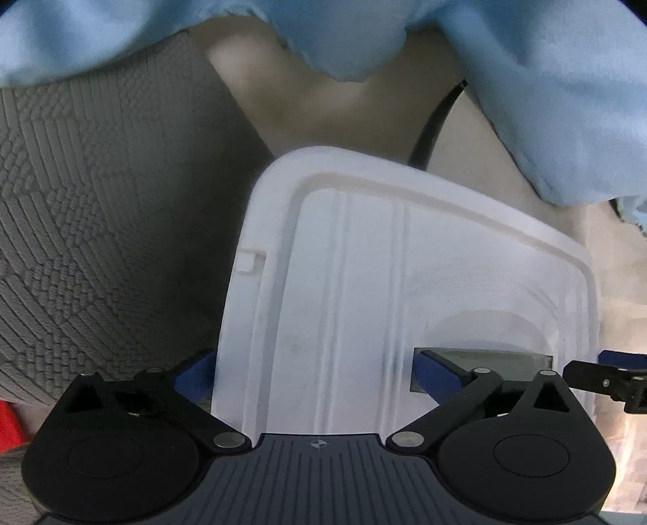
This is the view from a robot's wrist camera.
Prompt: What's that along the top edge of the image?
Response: Light blue cloth

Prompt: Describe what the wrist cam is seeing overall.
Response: The camera looks down past a black gripper with blue pads on its fingers. A white plastic lid or shallow tub fills much of the middle, with grey textured fabric on the left and light blue cloth along the top. Something beige and shiny shows behind them, and there's a bit of red at the left edge.

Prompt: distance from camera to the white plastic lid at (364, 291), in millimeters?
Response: 147 mm

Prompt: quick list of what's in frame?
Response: A black gripper with blue pads, a white plastic lid or tub, grey textured fabric, light blue cloth, a beige surface and a small red item.

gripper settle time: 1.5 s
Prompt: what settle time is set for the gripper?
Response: The gripper settle time is 1.5 s.

